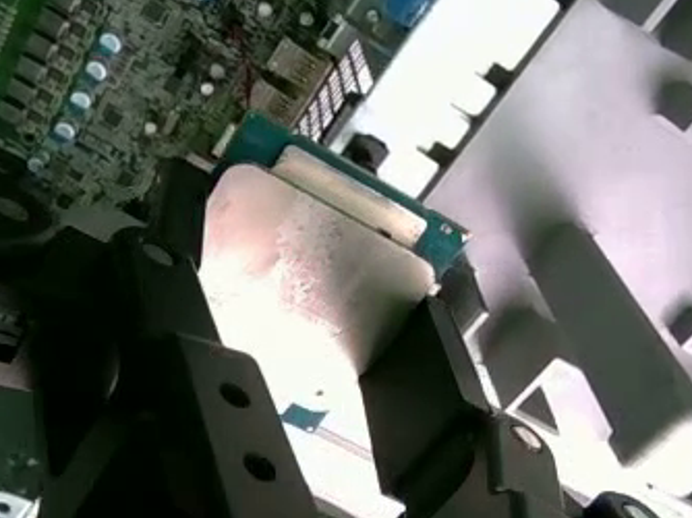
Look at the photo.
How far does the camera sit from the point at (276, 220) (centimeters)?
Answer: Somewhere near 14 centimeters.
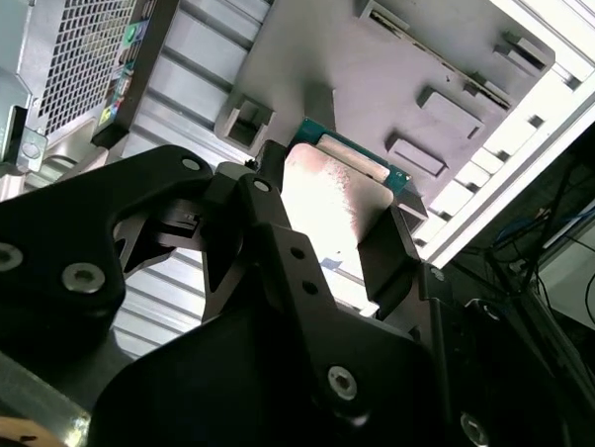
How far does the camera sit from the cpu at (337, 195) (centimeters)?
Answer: Somewhere near 15 centimeters.
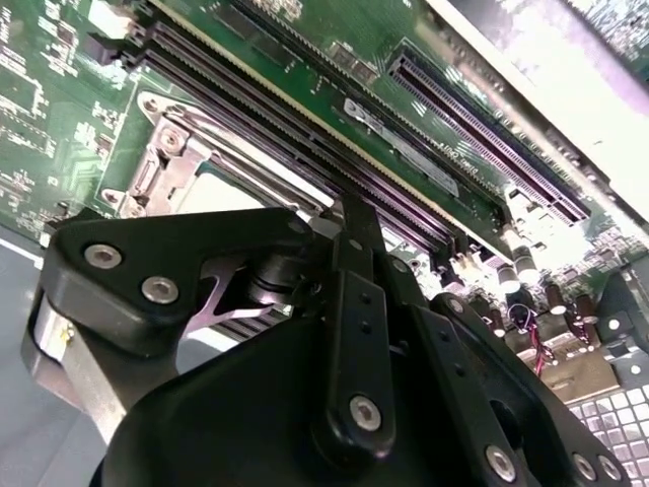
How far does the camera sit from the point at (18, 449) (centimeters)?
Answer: Somewhere near 17 centimeters.
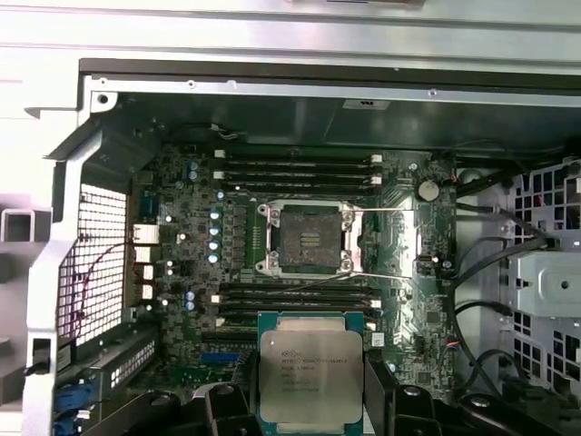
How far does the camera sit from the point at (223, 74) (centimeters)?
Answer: Somewhere near 20 centimeters.
